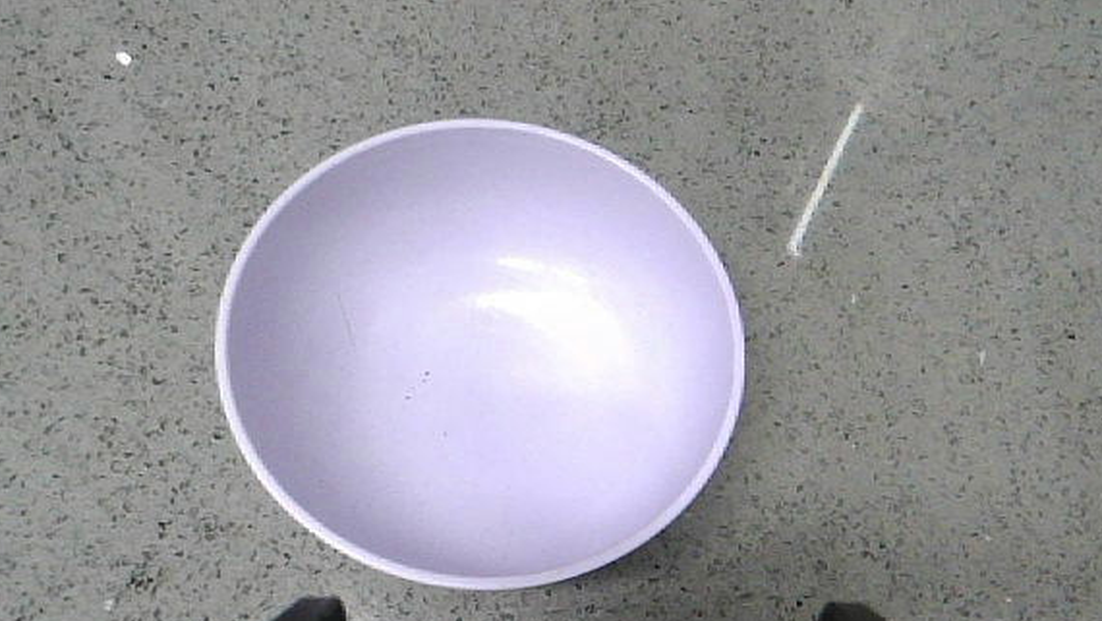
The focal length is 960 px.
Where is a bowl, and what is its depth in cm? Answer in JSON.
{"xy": [478, 347], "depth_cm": 29.5}
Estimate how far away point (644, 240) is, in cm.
27.6
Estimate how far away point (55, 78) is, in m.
0.330
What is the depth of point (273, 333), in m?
0.255
